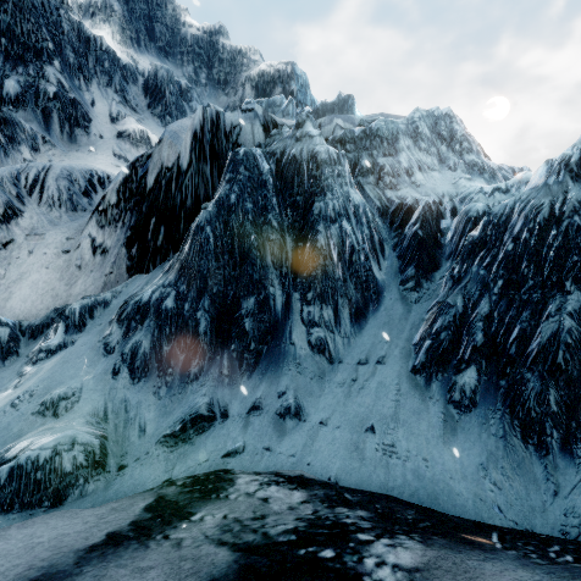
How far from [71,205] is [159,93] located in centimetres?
1622

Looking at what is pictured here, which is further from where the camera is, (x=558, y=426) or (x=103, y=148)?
(x=103, y=148)

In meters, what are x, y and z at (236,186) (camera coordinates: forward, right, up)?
(5.24, -0.75, 1.40)

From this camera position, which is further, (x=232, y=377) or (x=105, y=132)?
(x=105, y=132)

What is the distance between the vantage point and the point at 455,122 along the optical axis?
7292 millimetres

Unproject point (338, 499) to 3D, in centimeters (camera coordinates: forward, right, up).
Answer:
(242, 29, -129)

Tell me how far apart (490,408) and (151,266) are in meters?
4.53

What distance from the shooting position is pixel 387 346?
13.4 feet

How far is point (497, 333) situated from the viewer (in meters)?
3.60

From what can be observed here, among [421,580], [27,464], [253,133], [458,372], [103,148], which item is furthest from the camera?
[103,148]

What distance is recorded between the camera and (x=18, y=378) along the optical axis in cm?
421

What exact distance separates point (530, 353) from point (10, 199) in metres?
7.88

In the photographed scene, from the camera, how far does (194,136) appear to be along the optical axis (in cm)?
604

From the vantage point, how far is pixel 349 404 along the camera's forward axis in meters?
3.58

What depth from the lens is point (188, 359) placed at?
164 inches

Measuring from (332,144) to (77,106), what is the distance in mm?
13569

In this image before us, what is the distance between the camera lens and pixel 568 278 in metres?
3.50

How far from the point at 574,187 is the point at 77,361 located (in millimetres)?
5431

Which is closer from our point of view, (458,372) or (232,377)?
(458,372)

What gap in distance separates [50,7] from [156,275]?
63.1ft

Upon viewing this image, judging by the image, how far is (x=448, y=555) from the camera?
1.66 meters

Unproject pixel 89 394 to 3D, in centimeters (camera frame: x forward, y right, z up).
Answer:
(379, -206, -107)

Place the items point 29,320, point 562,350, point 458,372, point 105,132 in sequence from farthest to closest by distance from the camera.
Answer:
point 105,132
point 29,320
point 458,372
point 562,350
